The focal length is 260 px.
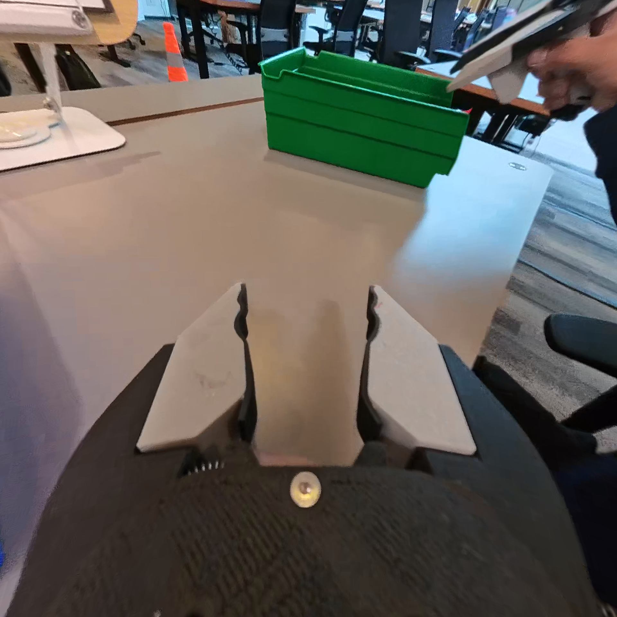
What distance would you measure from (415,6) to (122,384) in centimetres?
271.4

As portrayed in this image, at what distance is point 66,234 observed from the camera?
0.247m

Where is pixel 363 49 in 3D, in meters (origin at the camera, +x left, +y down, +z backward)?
(-0.867, -4.043, -4.049)

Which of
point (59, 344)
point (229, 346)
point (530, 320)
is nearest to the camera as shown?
point (229, 346)

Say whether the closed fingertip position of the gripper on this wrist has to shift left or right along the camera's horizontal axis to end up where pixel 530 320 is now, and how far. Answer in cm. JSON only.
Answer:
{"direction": "right", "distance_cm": 115.4}

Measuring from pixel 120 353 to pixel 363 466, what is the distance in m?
0.193

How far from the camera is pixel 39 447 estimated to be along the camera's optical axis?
14.5 centimetres

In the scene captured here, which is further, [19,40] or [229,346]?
[19,40]

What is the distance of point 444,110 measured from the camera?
319mm

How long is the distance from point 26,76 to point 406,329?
423.0 cm

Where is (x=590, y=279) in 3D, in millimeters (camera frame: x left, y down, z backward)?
(-1785, -186, -1638)

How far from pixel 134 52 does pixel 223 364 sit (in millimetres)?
5461

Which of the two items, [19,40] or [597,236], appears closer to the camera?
[19,40]

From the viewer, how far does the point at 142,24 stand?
4.530 meters

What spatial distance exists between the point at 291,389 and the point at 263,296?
0.290ft

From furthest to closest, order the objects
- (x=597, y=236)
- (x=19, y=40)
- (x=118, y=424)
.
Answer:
(x=597, y=236) > (x=19, y=40) > (x=118, y=424)

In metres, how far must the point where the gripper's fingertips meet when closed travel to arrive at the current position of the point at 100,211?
0.265

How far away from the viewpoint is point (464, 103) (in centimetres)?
138.6

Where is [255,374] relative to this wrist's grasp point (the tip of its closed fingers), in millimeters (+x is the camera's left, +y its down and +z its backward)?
(38, 62, -34)

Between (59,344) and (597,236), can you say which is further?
(597,236)

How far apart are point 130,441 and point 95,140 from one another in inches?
18.49

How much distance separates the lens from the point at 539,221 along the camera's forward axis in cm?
202.1

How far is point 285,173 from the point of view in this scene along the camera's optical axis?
14.93 inches

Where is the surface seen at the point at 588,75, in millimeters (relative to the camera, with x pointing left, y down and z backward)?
(-289, -241, -268)

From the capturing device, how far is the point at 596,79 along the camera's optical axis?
26.6 cm

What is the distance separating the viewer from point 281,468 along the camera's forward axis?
0.053 meters

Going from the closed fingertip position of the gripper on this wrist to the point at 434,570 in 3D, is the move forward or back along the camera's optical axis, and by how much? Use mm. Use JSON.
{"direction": "back", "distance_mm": 112}
